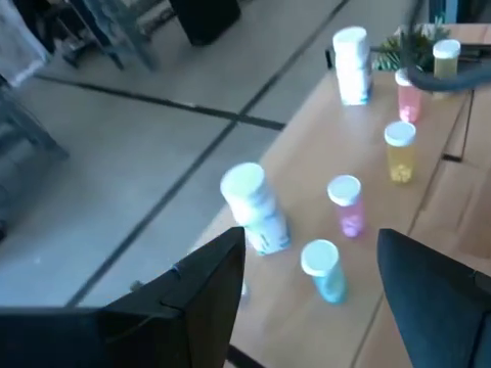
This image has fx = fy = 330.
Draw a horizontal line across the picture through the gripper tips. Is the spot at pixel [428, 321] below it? Yes.
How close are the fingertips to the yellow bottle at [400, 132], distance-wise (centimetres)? 21.6 cm.
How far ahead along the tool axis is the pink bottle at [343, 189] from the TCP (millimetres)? 157 mm.
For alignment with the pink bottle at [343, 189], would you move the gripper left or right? Right.
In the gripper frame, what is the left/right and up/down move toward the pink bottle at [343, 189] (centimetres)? 3.4 cm to the right, 3.9 cm down.
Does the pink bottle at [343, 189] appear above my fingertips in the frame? Yes.
